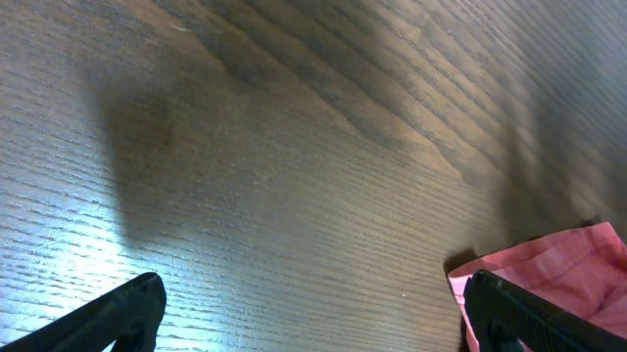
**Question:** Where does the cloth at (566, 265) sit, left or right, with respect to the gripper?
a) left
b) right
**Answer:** b

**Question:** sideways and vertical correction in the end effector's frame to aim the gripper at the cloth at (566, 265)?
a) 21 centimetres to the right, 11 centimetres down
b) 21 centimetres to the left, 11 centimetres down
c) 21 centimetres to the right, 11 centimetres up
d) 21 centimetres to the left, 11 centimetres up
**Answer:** a

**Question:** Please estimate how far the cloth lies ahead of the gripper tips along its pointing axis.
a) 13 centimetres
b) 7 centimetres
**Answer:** a

